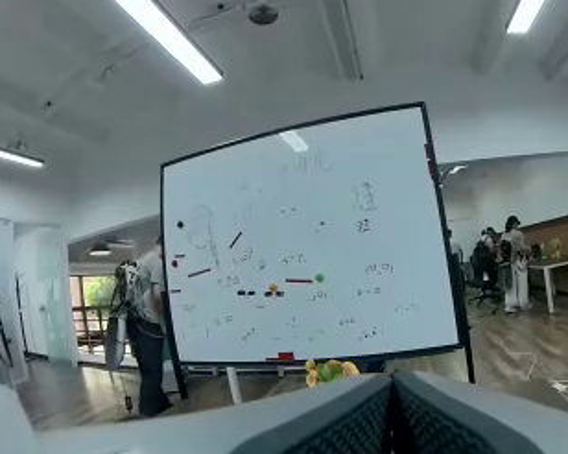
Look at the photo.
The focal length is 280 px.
**Question:** From the camera's point of view, which is nearer: pixel <426, 131> or pixel <190, 370>?
**Answer:** Pixel <426, 131>.

**Question:** What distance is pixel <552, 102> from the camera at (meters)? Roughly is fine.
**Answer:** Around 2.2 metres.

**Question:** From the camera, how far is pixel <497, 65> (meters)? Roughly is fine.
**Answer:** Around 2.3 metres.

**Question:** How much farther from the camera is pixel <185, 87> than pixel <417, 344> (meters)? Roughly is fine.
**Answer:** Around 3.0 metres.

**Question:** Estimate the camera's range to pixel <550, 172>. Measure in meters. Roughly is fine.
**Answer:** Around 2.8 metres.

**Question:** How far from pixel <426, 131> is pixel <417, 344> (meters)? Roughly is fine.
**Answer:** Around 0.8 metres.

